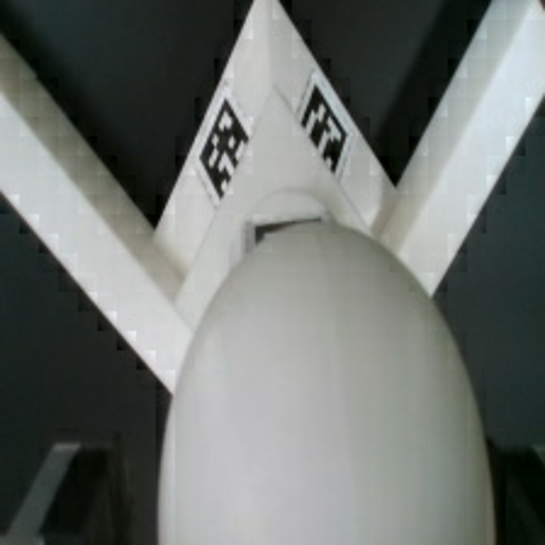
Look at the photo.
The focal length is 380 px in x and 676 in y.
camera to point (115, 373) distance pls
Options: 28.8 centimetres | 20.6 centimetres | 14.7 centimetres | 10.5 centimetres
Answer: 20.6 centimetres
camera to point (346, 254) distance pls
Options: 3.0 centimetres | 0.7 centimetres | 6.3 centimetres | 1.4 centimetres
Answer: 6.3 centimetres
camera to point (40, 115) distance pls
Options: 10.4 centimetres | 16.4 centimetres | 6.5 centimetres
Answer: 16.4 centimetres
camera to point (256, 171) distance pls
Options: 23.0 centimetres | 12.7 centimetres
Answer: 12.7 centimetres
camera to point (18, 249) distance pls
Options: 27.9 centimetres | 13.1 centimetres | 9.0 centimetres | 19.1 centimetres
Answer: 19.1 centimetres
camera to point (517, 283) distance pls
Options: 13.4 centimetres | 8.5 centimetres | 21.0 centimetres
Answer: 21.0 centimetres
